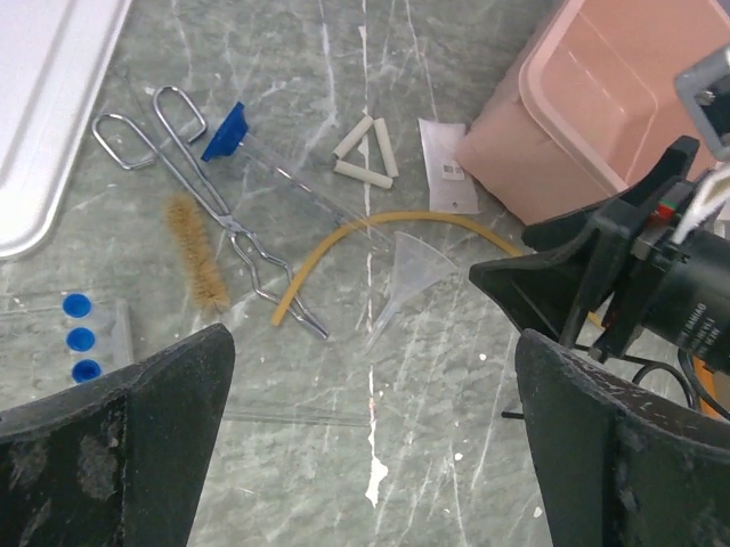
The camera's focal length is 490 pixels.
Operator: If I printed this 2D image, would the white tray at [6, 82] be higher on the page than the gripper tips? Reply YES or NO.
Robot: YES.
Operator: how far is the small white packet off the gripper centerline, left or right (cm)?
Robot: Something like 6.3 cm right.
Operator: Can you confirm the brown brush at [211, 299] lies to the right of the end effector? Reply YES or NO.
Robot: NO.
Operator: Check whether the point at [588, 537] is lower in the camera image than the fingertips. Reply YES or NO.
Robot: YES.
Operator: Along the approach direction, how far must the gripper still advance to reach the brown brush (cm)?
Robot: Roughly 13.1 cm ahead of the tips.
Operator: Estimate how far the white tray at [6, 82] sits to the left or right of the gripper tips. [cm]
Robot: 26.0 cm left, approximately.
